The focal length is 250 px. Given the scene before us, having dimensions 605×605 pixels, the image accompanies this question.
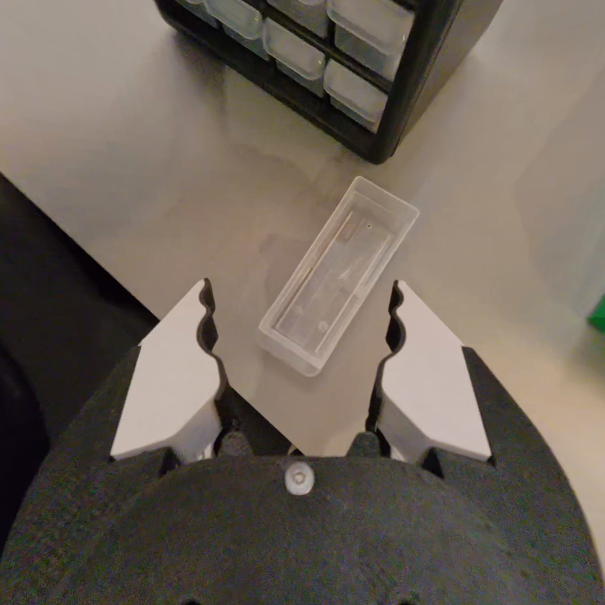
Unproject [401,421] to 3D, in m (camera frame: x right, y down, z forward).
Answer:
(0.026, 0.031, 0.066)

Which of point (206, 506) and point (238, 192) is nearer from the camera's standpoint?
point (206, 506)

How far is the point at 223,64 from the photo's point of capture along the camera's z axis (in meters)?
0.25

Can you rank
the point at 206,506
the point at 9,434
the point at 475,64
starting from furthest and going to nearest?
the point at 475,64 > the point at 9,434 > the point at 206,506

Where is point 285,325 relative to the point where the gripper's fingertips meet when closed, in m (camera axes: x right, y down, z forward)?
(-0.015, 0.035, 0.073)

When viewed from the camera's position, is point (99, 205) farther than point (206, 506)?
Yes

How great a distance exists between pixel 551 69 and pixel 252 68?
11.05 inches

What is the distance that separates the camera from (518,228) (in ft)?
0.74

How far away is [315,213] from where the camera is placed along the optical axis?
0.770 feet

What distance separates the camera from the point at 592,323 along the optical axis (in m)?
0.21

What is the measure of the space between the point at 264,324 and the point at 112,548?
18.0cm

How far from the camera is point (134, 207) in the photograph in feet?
0.79

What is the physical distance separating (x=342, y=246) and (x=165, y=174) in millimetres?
184

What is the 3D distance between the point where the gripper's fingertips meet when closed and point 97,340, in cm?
20.9

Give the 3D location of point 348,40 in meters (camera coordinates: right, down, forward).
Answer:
(0.030, -0.173, 0.168)

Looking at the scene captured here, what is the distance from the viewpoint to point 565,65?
23.9cm

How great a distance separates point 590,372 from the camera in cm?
21.0

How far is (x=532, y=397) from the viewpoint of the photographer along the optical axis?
210 mm

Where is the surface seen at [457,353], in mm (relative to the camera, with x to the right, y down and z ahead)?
(51, 17, 84)

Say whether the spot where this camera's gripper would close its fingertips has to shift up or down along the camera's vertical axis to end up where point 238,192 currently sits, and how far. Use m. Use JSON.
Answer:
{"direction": "up", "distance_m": 0.089}

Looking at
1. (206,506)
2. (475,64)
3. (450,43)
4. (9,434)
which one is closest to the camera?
(206,506)

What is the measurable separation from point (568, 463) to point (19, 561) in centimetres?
31.7

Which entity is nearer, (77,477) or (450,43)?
(77,477)

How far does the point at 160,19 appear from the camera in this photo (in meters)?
0.26

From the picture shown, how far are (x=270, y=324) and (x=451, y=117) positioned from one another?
0.26 metres

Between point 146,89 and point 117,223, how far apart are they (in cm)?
13.9

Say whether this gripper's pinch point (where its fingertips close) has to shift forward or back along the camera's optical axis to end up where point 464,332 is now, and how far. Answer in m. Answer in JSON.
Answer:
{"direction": "forward", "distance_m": 0.065}
